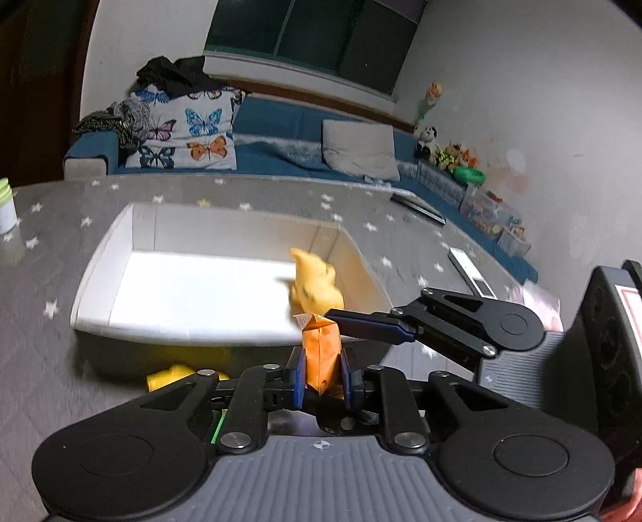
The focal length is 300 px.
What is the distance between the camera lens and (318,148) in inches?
77.45

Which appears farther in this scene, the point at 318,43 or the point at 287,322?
the point at 318,43

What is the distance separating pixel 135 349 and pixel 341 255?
0.887 feet

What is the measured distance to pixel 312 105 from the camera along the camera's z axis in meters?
2.070

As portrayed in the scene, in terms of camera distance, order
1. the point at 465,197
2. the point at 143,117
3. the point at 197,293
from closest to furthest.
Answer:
the point at 197,293
the point at 143,117
the point at 465,197

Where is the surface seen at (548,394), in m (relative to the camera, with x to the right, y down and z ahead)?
(0.118, 0.058, 0.115)

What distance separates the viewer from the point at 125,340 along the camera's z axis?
17.7 cm

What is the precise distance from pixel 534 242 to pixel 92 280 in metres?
2.345

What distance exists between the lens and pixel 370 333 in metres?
0.196

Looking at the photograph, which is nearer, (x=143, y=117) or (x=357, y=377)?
(x=357, y=377)

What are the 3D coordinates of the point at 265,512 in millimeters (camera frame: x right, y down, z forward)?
(-10, 40, 40)

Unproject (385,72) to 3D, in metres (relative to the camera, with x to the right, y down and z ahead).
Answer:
(0.655, -2.205, 2.523)

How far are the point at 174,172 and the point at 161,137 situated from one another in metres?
0.224

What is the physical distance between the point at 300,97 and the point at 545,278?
227.7cm

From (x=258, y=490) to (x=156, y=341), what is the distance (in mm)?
171

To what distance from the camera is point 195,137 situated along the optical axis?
1.319 m

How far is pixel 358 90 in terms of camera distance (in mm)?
2404

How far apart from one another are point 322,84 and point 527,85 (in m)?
1.752

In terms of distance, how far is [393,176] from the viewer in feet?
6.813

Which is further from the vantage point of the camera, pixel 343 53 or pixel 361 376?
pixel 343 53

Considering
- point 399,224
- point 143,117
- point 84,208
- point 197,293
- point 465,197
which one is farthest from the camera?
point 465,197

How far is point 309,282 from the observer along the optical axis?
0.320 meters

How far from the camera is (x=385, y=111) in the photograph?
2.662m
